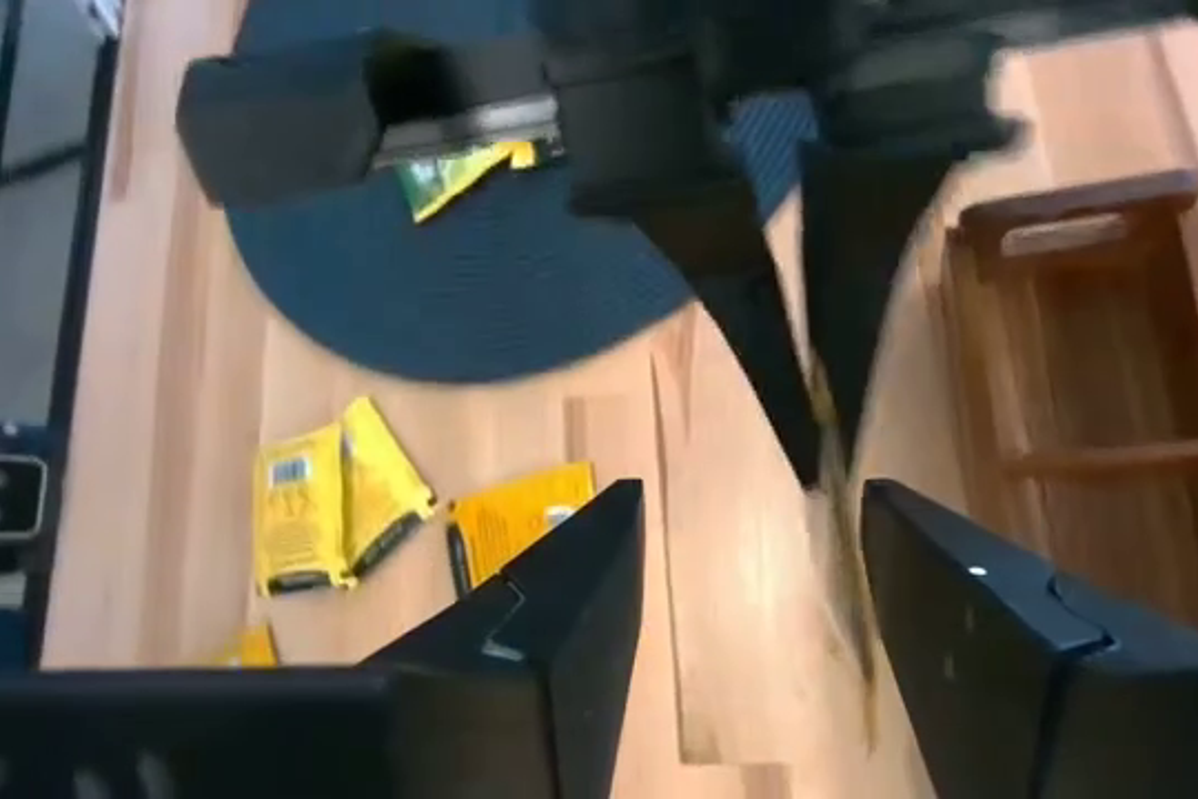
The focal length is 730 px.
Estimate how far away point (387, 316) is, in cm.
36.7
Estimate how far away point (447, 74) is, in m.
0.126
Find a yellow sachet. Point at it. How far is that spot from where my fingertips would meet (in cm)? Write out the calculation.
Where the fingertips would meet: at (767, 520), depth ≈ 10.9 cm
Yellow sachet: at (300, 562), depth ≈ 34.3 cm
Forward = object depth - fingertip depth = 34.3 - 10.9 = 23.4 cm
Right of the fingertips ≈ -19.9 cm
Down from the fingertips ≈ 6.1 cm
Total distance = sqrt(forward^2 + right^2 + down^2) = sqrt(23.4^2 + (-19.9)^2 + 6.1^2) = 31.3 cm
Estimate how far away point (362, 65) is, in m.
0.109
